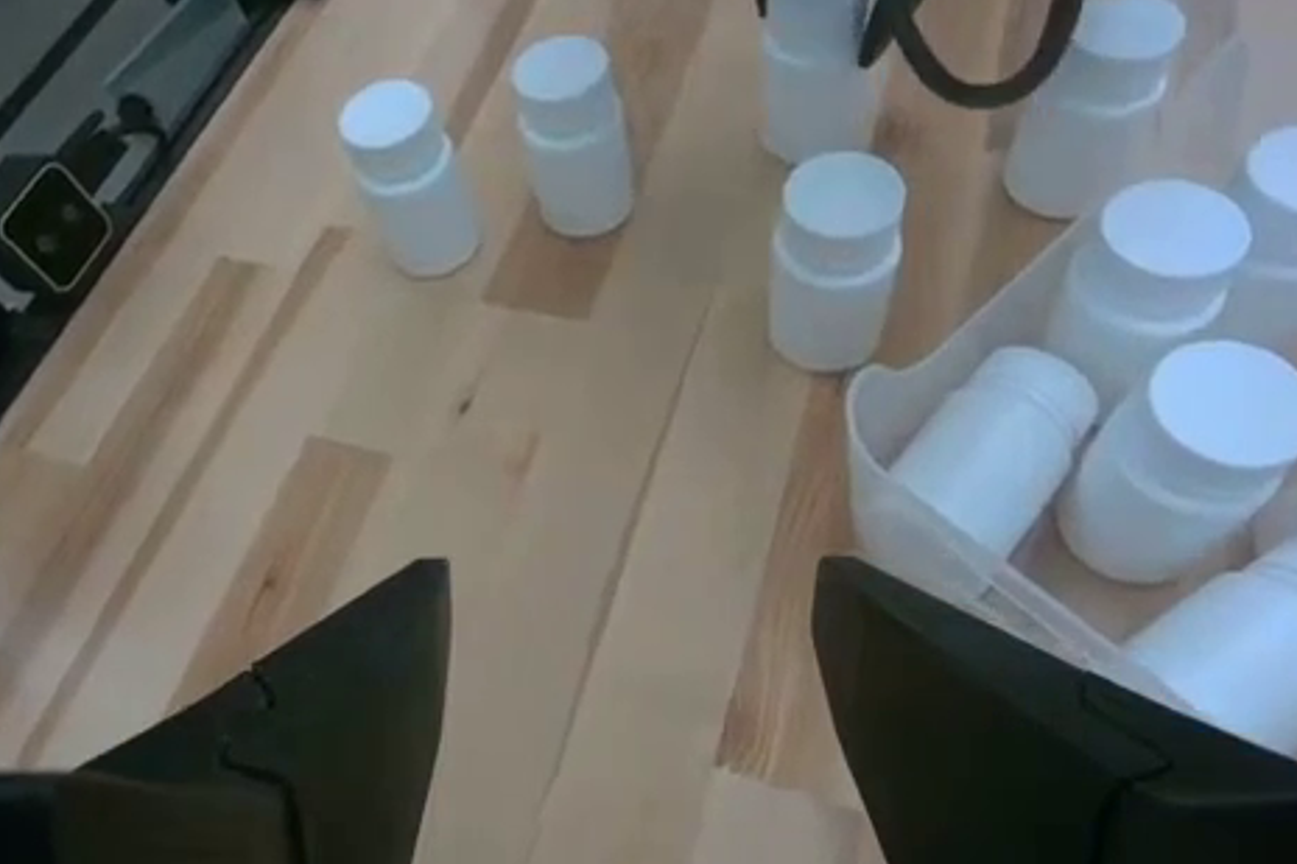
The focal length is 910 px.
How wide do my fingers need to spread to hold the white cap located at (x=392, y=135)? I'd say 1.3 in.
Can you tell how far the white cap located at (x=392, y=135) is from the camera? I'd estimate 12.7 in.
